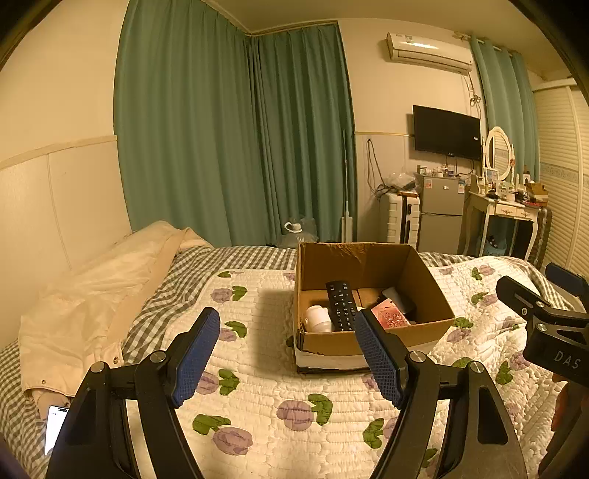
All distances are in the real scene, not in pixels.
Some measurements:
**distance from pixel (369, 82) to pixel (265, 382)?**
Approximately 228.1 cm

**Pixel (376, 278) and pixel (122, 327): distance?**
Approximately 45.8 cm

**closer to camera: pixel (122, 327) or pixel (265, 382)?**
Pixel (265, 382)

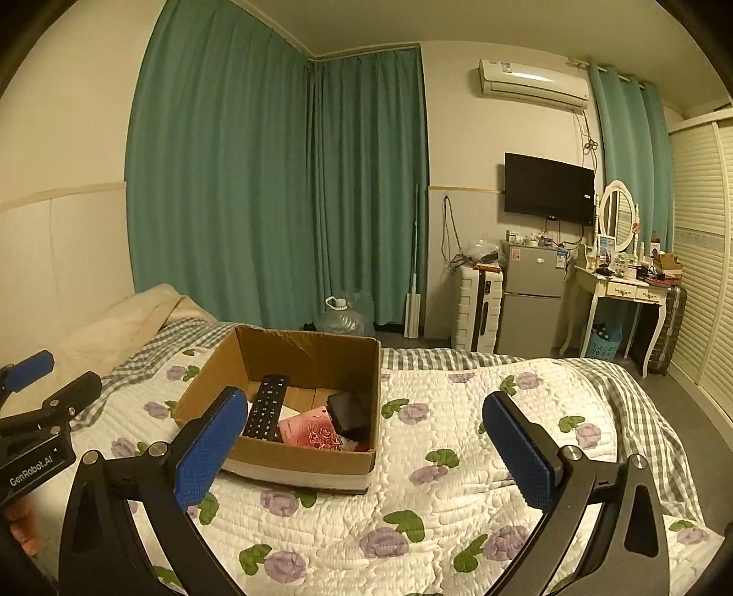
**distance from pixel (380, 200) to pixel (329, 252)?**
Approximately 59.1 cm

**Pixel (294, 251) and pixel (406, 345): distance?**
Approximately 106.7 cm

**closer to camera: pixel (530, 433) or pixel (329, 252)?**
Pixel (530, 433)

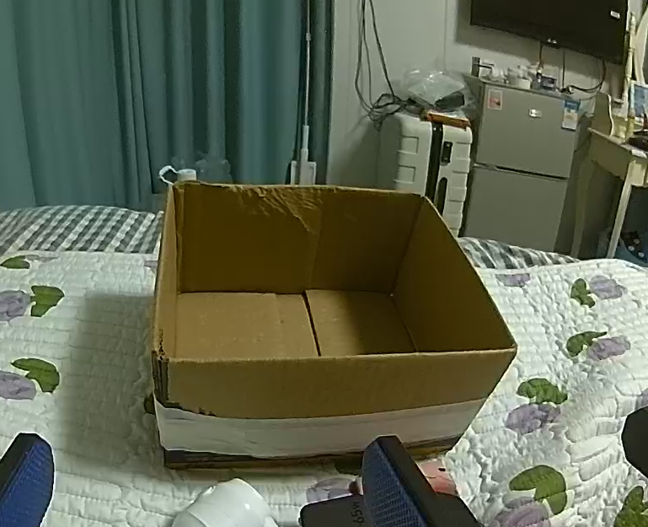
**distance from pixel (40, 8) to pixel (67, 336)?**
Approximately 144.8 cm

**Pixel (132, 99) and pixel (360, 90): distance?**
Approximately 95.5 cm

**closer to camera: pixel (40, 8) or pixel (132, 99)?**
Pixel (40, 8)

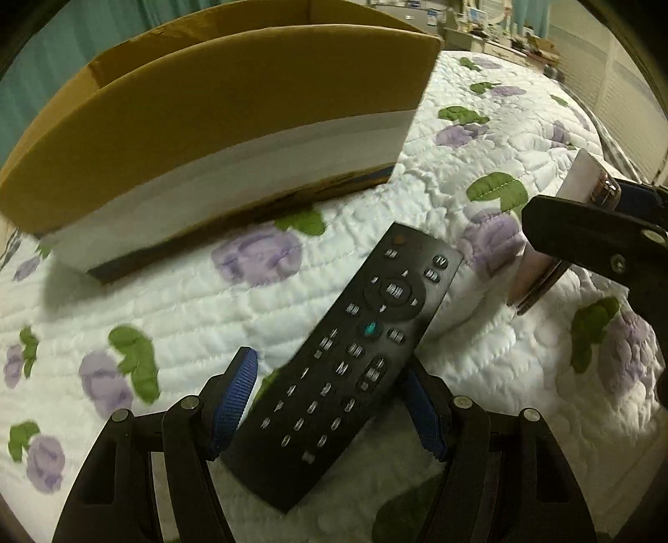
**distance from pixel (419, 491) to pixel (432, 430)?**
Approximately 3.4 cm

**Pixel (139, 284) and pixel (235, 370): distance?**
Approximately 8.2 cm

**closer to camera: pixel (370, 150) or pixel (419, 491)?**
Pixel (419, 491)

